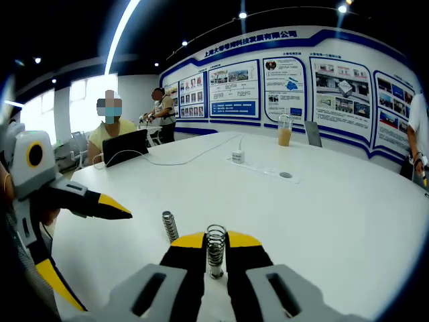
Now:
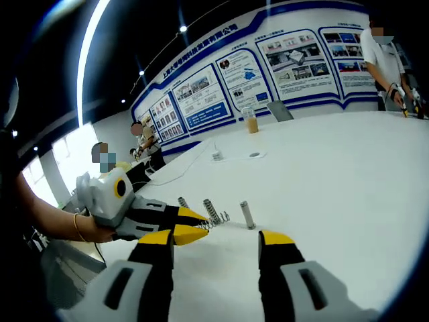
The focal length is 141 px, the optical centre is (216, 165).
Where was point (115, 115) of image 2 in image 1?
[144, 76]
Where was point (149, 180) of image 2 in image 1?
[146, 152]
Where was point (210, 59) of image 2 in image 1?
[258, 55]
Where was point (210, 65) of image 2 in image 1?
[255, 60]
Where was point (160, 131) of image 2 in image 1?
[181, 107]
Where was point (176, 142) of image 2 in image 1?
[193, 123]
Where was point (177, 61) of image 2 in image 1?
[224, 45]
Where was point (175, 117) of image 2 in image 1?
[201, 99]
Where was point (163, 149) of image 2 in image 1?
[177, 125]
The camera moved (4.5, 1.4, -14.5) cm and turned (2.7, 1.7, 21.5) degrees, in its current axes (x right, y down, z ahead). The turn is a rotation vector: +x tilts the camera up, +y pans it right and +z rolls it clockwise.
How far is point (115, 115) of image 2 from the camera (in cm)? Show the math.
In image 1: (144, 76)
Lens distortion: too large to triangulate
Estimated depth: about 372.4 cm
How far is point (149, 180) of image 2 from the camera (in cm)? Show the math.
In image 1: (146, 152)
Lens distortion: too large to triangulate
Estimated depth: about 77.1 cm
